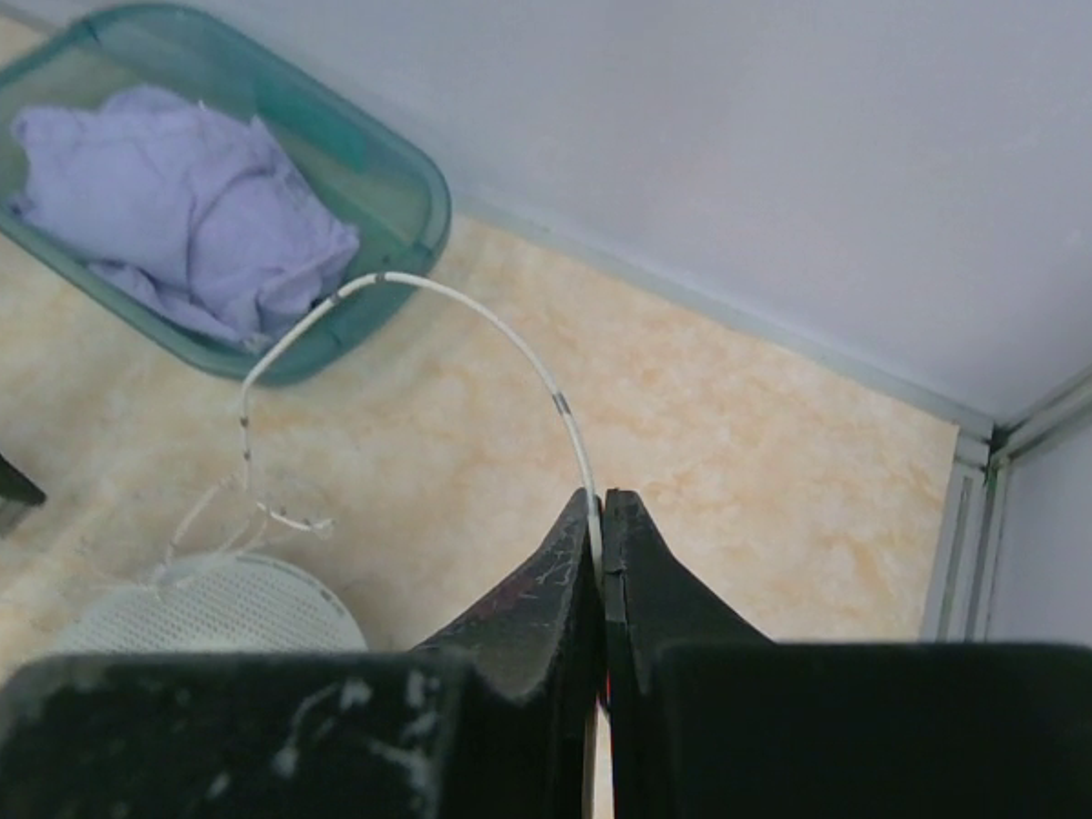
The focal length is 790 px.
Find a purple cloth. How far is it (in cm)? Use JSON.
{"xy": [170, 194], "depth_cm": 58.1}
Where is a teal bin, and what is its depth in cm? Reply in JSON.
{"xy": [164, 44], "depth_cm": 68.2}
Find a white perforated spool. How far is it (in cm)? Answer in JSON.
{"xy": [228, 604], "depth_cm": 48.8}
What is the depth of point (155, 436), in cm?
59.0
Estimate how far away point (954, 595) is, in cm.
66.6
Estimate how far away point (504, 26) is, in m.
0.588
